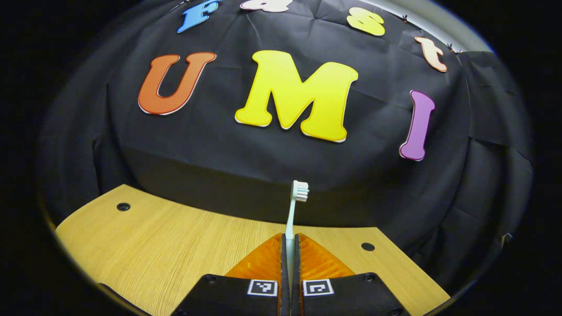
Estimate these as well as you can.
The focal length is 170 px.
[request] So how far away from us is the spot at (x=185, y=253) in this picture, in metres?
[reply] 0.275 m
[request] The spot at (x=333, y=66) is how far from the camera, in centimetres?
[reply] 44.0 cm
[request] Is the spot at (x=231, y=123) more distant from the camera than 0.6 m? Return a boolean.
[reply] False
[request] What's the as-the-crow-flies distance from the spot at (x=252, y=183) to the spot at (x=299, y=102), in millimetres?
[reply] 301 mm
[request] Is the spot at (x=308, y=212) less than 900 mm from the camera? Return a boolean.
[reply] True
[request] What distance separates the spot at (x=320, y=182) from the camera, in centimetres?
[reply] 50.0 cm
